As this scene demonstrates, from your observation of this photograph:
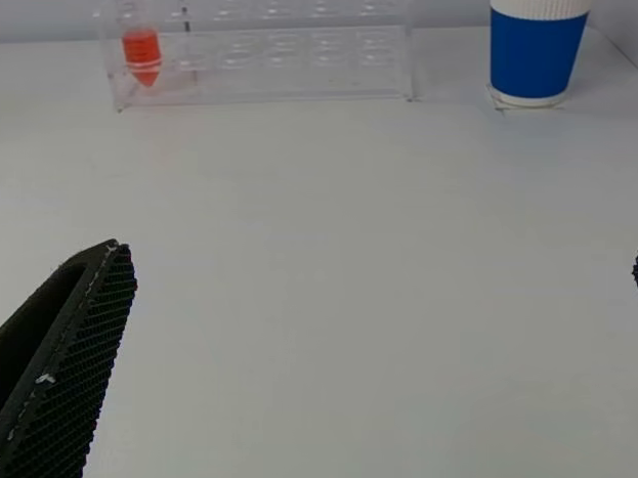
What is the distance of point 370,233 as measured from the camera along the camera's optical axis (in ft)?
1.25

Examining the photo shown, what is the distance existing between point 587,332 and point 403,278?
9.3cm

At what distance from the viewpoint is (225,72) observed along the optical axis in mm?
557

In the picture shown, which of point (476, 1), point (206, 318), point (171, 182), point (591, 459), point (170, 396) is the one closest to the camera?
point (591, 459)

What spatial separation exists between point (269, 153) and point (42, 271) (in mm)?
173

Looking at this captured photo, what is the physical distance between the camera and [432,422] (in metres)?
0.27

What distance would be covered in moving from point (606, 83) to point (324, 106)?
0.759 feet

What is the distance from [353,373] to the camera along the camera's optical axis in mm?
293

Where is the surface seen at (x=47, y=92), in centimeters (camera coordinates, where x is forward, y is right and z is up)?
(57.7, -22.9, 12.3)

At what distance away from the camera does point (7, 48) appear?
678 mm

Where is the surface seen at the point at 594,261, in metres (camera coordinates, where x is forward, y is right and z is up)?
(0.352, 0.147, -0.012)

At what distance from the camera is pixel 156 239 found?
0.39 meters

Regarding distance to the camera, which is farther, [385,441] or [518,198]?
[518,198]

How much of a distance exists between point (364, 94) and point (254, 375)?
0.31 m

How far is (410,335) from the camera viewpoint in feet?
1.02

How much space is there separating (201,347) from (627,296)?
0.21 m

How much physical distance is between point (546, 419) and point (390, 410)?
6.4 centimetres

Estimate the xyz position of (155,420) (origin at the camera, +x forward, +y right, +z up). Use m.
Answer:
(0.276, -0.069, -0.076)

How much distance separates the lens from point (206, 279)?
353mm

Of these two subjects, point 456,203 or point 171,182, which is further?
point 171,182

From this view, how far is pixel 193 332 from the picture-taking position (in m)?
0.32

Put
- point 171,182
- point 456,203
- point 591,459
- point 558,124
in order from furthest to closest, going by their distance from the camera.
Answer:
1. point 558,124
2. point 171,182
3. point 456,203
4. point 591,459

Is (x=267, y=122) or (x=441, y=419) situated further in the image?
(x=267, y=122)
